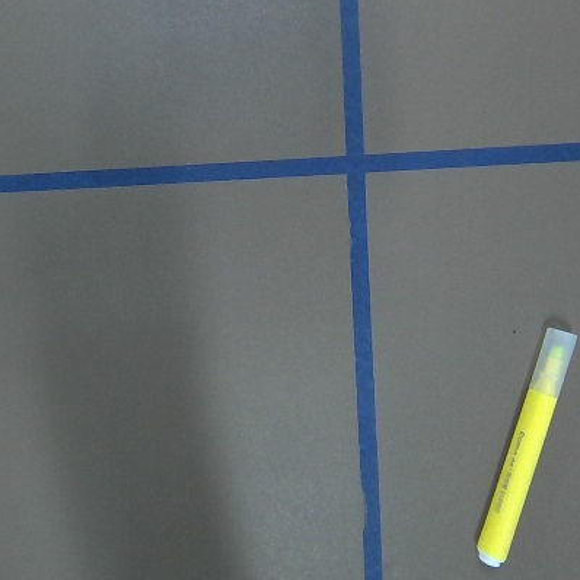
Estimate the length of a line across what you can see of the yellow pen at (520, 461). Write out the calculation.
Real span ≈ 13.3 cm
Endpoints: (488, 564), (562, 329)
Apparent span = √((562 − 488)² + (564 − 329)²) = 246 px
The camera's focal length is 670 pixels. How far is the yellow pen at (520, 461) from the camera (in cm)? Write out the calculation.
Distance from the camera = focal length × real span ÷ apparent span = 670 × 13.3 ÷ 246 = 36.2 cm
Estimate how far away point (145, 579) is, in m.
0.389
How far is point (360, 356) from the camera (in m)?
0.378
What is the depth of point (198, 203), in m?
0.383
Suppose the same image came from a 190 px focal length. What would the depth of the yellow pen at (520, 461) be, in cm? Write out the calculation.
Distance from the camera = focal length × real span ÷ apparent span = 190 × 13.3 ÷ 246 = 10.3 cm
